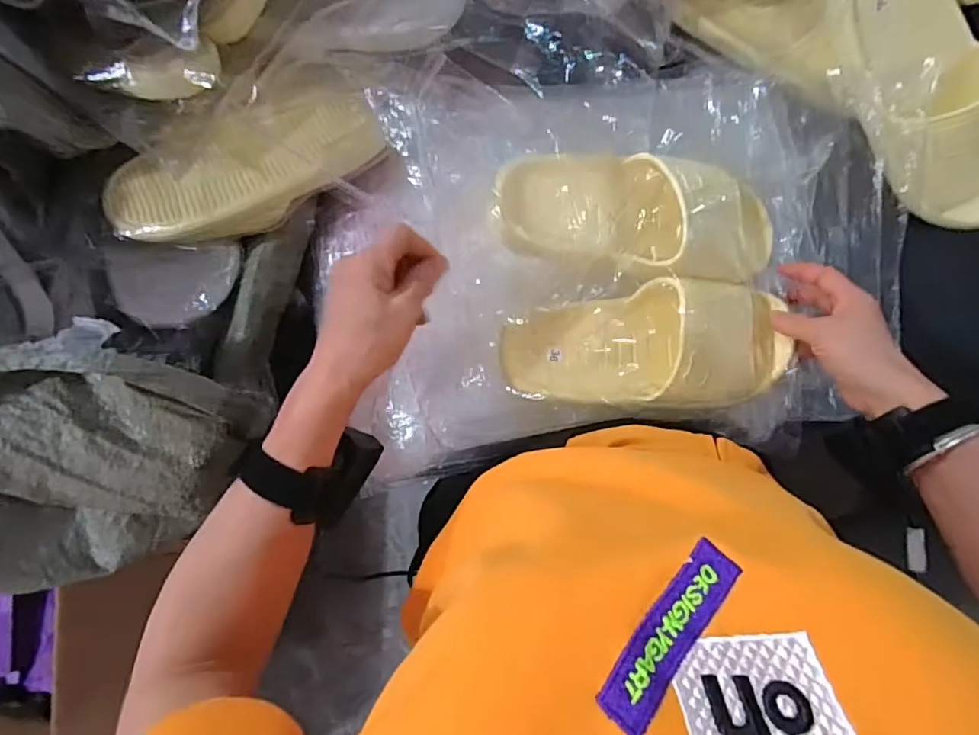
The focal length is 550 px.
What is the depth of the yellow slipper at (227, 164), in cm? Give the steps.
Opposite edges: (116, 234), (374, 113)
Actual size across the view ≈ 25.1 cm
Size in pixels = √((374 − 116)² + (234 − 113)²) = 285 px
Distance = focal length × actual size ÷ size in pixels = 550 × 25.1 ÷ 285 = 48.4 cm
